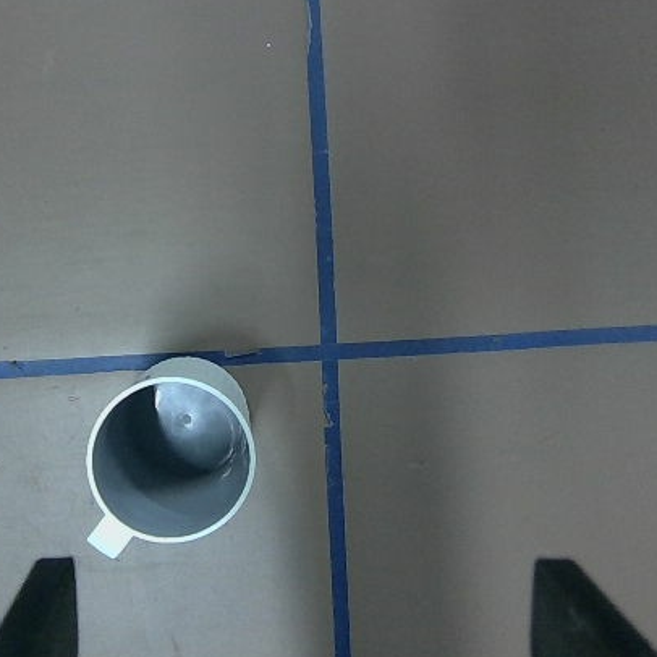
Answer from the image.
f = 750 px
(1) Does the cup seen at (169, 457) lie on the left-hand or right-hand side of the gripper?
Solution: left
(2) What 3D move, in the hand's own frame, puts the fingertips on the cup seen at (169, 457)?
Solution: left: 2.3 inches; down: 2.7 inches; forward: 11.6 inches
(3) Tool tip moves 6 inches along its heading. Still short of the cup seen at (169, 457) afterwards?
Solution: yes
